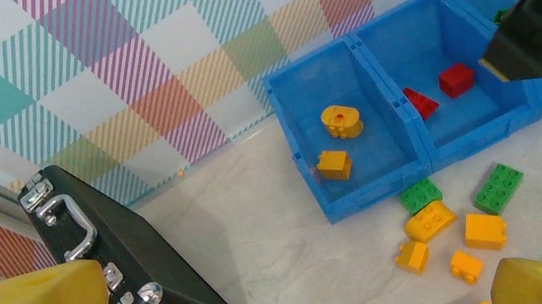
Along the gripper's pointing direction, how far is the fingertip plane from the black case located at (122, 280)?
0.196 m ahead.

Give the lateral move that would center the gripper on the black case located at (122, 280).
0.162 m to the left or so.

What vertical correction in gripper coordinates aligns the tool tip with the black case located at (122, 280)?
Move the gripper 0.209 m down.

